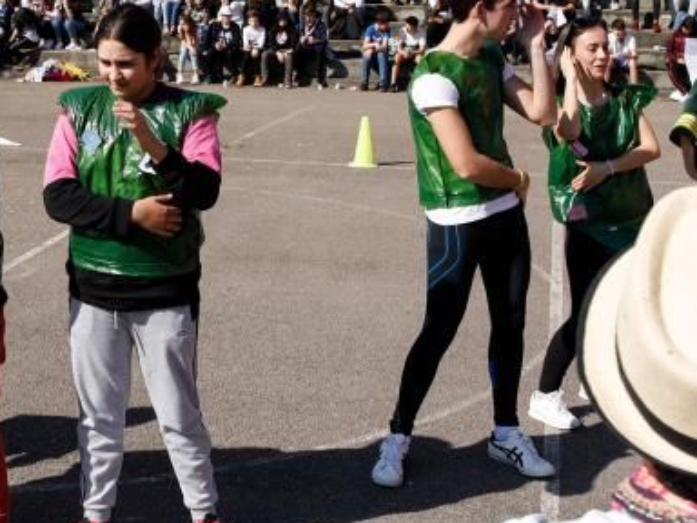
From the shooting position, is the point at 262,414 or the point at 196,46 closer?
the point at 262,414

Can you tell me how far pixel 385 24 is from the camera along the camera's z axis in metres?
20.7

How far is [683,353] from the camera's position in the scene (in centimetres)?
141

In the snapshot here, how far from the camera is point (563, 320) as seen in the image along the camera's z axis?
24.0 feet

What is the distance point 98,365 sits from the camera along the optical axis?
4.22 meters

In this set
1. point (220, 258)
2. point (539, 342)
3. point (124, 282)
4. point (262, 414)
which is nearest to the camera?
point (124, 282)

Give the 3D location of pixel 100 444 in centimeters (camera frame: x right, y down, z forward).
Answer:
(-87, 64, 429)

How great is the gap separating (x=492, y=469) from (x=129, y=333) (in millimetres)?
1858

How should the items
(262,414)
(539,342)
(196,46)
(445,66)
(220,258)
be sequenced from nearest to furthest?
(445,66) < (262,414) < (539,342) < (220,258) < (196,46)

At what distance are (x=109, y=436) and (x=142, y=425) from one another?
1515 mm

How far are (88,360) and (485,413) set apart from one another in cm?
241

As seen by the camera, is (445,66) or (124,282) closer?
(124,282)

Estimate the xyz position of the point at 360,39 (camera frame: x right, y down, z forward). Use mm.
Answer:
(200, -3987, 22101)

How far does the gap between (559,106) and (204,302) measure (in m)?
2.85

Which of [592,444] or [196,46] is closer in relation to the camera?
[592,444]

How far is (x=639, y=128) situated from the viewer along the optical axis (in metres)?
5.69

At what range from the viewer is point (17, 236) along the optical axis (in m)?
9.21

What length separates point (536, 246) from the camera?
9.60 m

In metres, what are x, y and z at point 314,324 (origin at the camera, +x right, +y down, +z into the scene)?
(-0.21, 0.37, 7.37)

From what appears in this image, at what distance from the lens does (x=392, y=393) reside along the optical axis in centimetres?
627

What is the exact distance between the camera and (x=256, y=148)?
13.8 meters

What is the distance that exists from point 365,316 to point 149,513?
2922 mm

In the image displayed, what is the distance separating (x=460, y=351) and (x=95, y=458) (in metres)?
3.10
